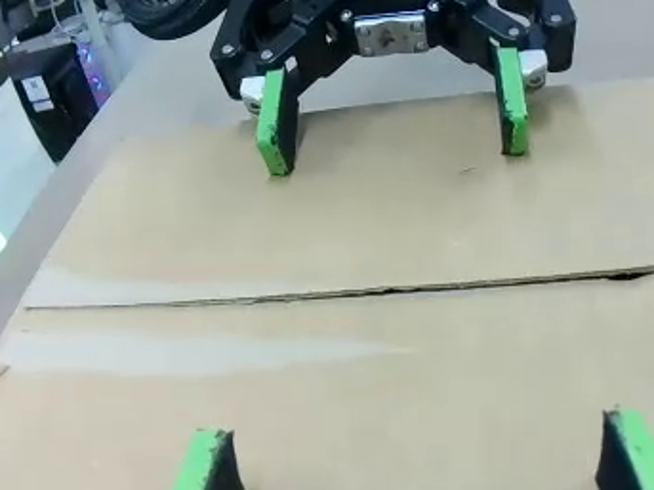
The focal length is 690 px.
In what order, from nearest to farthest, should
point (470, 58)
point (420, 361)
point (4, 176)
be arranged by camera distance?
point (420, 361)
point (470, 58)
point (4, 176)

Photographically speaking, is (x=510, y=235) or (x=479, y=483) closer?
(x=479, y=483)

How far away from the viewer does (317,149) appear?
28.0 centimetres

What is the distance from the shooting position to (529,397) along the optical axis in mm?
169

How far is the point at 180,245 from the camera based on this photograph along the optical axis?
24.8 centimetres

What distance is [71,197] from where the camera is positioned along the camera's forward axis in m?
0.508

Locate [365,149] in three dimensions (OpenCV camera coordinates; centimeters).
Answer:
(1.5, -3.8, 27.3)

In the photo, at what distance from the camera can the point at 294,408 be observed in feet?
0.595

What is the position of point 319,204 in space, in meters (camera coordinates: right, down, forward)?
(-0.003, -0.014, 0.250)

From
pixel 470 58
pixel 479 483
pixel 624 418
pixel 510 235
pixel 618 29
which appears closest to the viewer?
pixel 624 418

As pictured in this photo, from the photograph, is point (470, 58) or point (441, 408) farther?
point (470, 58)

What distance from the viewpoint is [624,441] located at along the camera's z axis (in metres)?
0.115

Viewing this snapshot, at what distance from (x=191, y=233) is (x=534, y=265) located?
0.123m

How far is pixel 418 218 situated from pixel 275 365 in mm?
73

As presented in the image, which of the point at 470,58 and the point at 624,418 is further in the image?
the point at 470,58

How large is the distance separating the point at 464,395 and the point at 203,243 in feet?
0.378

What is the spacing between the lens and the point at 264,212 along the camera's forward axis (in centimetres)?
25.3

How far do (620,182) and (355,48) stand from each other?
0.435 feet

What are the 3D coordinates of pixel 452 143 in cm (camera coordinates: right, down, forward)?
(4.9, -3.9, 26.4)

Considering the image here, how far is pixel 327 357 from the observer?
7.64 inches

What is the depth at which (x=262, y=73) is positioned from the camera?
0.898 feet

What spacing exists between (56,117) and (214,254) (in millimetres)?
2132

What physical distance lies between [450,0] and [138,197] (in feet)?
0.497
